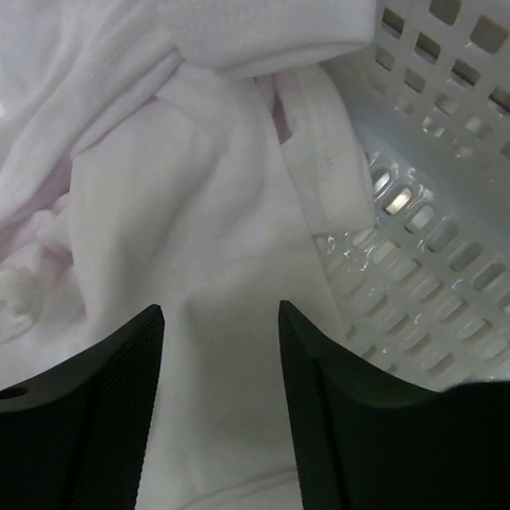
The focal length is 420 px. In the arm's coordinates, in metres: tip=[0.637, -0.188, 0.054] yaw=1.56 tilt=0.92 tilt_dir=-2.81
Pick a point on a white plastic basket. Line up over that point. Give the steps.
White plastic basket: at (452, 292)
Where the gripper would land: (240, 305)
Gap right in the image ≈ 0.076 m
Gap up in the image ≈ 0.007 m
Image right, in the arm's axes = (cos(yaw), sin(yaw)) = (cos(1.56), sin(1.56)) = (0.011, 1.000)
Image up, in the arm's axes = (-sin(yaw), cos(yaw)) = (-1.000, 0.011)
Move = gap right × image right + gap up × image up = 0.076 × (0.011, 1.000) + 0.007 × (-1.000, 0.011) = (-0.006, 0.076) m
Target = tip + move = (0.637, -0.188) + (-0.006, 0.076) = (0.631, -0.112) m
Distance to move = √((-0.006)² + 0.076²) = 0.076 m
Lined up to begin with (within 0.02 m)? 0.076 ≥ 0.02, so no
